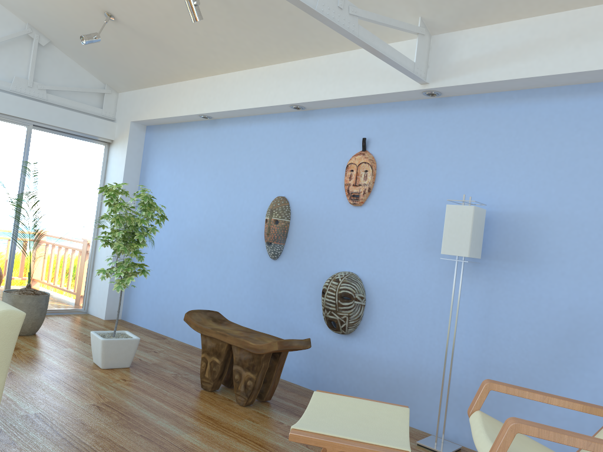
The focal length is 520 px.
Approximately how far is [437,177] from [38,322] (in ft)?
11.9

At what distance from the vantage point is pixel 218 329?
12.0 feet

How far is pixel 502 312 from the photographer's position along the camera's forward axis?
3114mm

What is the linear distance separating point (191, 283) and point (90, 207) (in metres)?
1.75

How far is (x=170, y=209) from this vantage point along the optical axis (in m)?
5.45

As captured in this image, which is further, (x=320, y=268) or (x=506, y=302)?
(x=320, y=268)

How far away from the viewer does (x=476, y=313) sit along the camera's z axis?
10.6 feet

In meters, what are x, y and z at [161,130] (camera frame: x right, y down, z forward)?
(-1.53, -1.04, 5.70)

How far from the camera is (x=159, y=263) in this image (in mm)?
5481

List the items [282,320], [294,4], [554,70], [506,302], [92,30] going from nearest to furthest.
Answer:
[294,4] → [554,70] → [506,302] → [282,320] → [92,30]

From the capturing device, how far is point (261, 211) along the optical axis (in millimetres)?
4555

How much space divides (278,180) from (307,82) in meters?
0.86

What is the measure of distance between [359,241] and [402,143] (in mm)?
764

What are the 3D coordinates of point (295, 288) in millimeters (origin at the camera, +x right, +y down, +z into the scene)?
(-45, 500, 4204)

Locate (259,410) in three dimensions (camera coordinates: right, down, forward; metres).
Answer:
(-0.27, 1.20, 3.39)

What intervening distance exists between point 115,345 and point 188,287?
1.30 m

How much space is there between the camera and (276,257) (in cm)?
435

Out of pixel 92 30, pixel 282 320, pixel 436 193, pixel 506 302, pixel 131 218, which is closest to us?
pixel 506 302

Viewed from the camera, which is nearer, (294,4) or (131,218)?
(294,4)

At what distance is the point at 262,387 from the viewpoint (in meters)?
3.55

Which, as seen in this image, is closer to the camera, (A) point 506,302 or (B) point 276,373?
(A) point 506,302

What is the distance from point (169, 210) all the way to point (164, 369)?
1.92m

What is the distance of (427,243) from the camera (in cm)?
348
